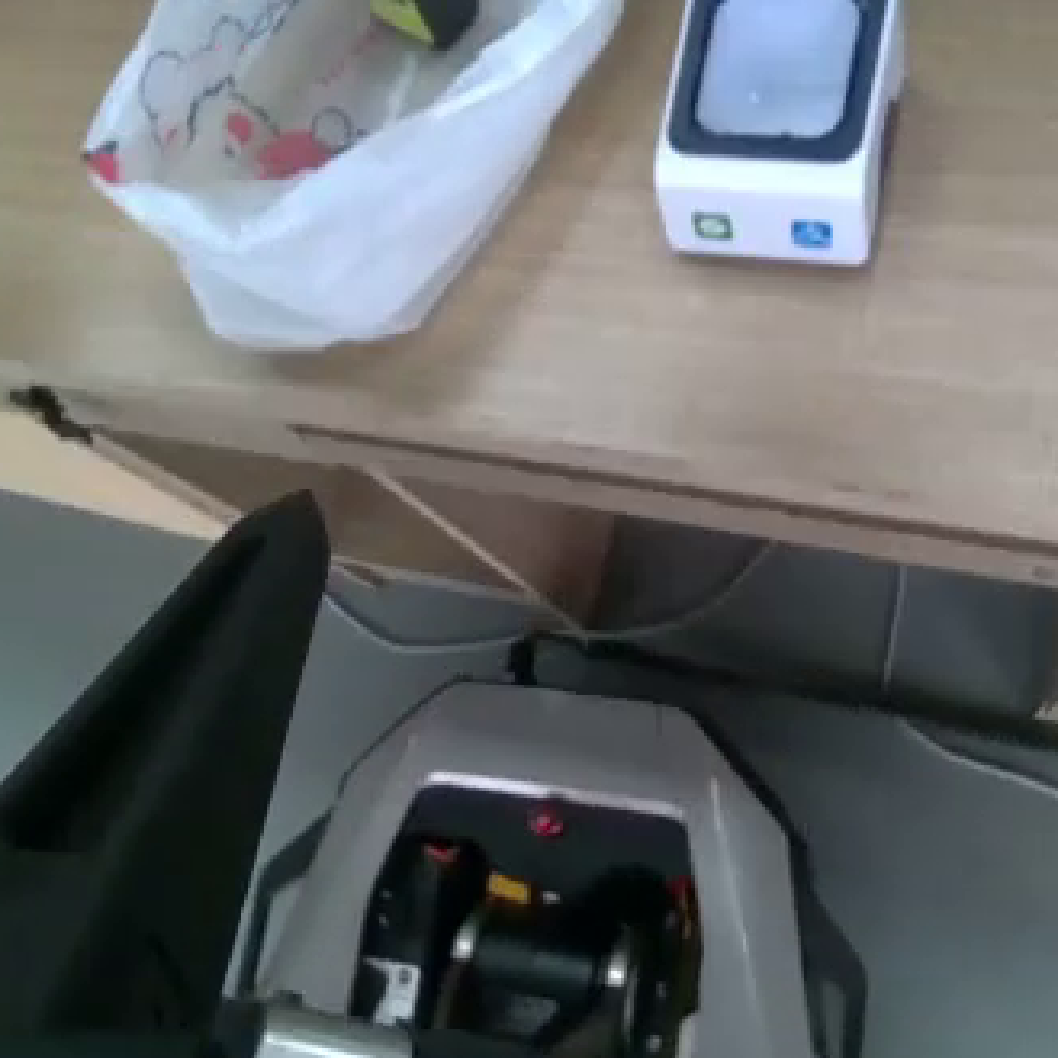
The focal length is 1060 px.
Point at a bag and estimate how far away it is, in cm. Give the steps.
Location: (413, 139)
Endpoints: (94, 175), (525, 175)
Apparent size = 525 - 94 = 431 px
Physical size: about 19.5 cm
Distance = focal length * physical size / apparent size = 1060 * 19.5 / 431 = 48.0 cm
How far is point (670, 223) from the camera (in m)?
0.484
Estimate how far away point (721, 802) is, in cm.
95.4
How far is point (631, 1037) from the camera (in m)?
1.000
